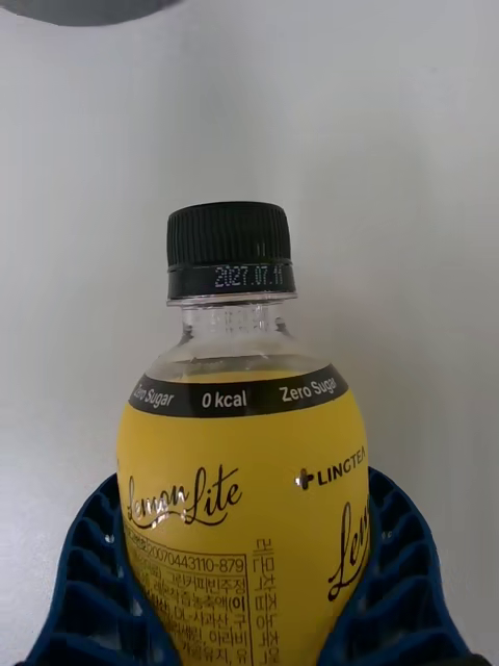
What distance is the yellow-label bottle @ (243, 459) from the camera at?
Options: 120 mm | 85 mm | 60 mm
-> 85 mm
Give me the direct distance from the yellow-label bottle @ (243, 459) to the spot at (200, 521).
-> 16 mm
What depth would a depth sensor at the camera report for the spot at (200, 521)?
Options: 120 mm | 43 mm | 85 mm | 60 mm
-> 85 mm
How far is the spot at (187, 30) from where the picture was taken?
Options: 60 mm | 227 mm | 94 mm | 146 mm
-> 146 mm
Work out how far the spot at (178, 628) is from the camera's viewpoint.
Options: 323 mm | 168 mm | 88 mm | 46 mm
-> 88 mm
